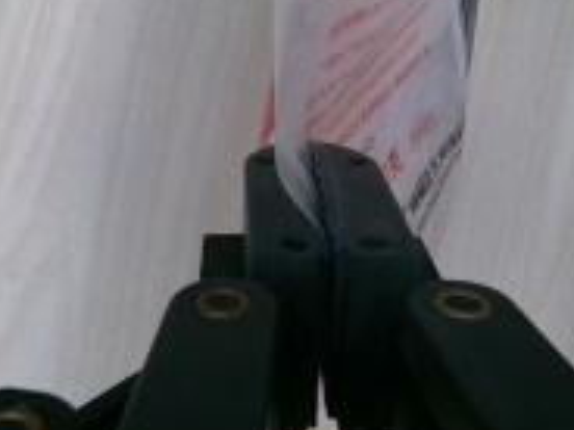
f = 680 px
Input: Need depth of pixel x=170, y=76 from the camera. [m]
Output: 0.25 m
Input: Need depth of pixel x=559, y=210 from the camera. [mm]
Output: 240 mm
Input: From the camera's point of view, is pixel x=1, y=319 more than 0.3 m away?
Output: No
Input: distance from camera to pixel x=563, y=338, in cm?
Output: 24 cm
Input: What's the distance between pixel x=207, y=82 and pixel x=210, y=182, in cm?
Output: 4 cm
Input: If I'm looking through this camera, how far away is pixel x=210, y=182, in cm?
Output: 25 cm
